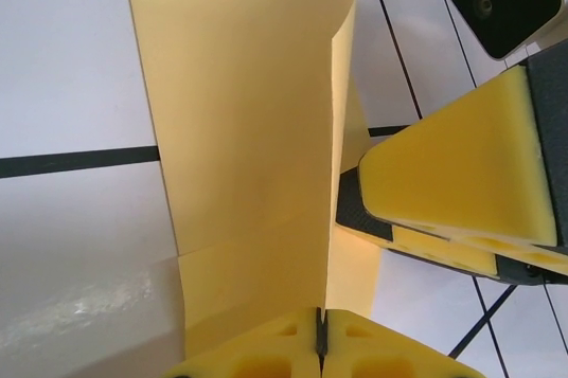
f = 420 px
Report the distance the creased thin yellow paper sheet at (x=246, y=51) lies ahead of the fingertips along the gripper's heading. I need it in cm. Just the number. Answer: 6.9
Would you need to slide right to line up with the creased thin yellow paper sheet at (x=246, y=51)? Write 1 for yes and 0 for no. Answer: 0
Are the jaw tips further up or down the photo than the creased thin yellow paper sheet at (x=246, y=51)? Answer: down
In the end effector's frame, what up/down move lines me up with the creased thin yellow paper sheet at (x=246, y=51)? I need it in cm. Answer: 4.9 up
